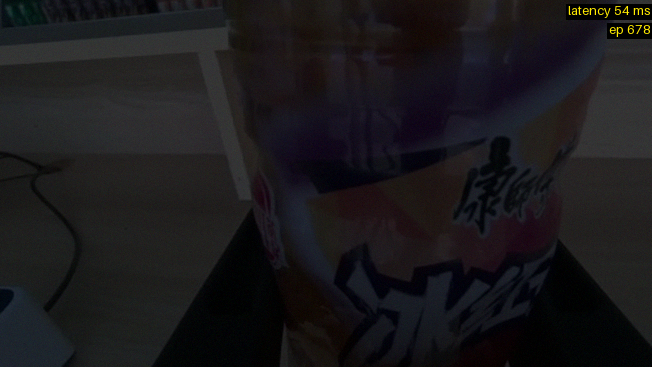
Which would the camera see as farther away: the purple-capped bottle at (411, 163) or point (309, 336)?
Point (309, 336)
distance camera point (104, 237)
17 in
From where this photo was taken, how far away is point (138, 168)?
23 in
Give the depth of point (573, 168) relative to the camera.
16 in
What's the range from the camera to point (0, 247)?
18 in
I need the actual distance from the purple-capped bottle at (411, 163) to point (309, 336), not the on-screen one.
2 in
